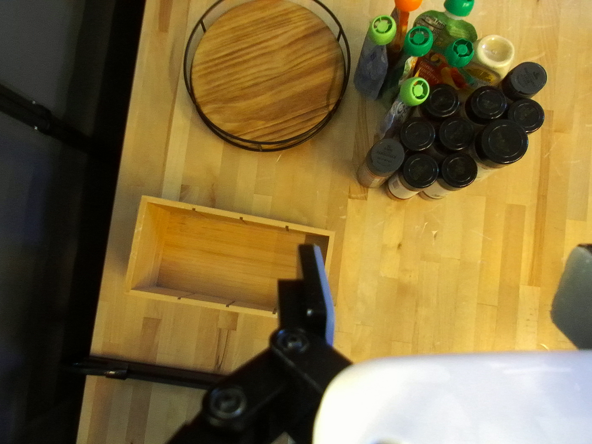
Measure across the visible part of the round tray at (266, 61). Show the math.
True size ≈ 25.1 cm
Opposite edges: (183, 75), (349, 75)
Size in pixels = 349 − 183 = 166 px
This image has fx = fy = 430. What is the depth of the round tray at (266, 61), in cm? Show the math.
Depth = focal length × true size / size in pixels = 430 × 25.1 / 166 = 65.0 cm
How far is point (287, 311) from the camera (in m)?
0.123
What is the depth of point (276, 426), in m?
0.103
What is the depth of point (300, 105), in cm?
63.3
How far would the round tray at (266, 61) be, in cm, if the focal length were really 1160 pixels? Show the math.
Depth = focal length × true size / size in pixels = 1160 × 25.1 / 166 = 175.4 cm
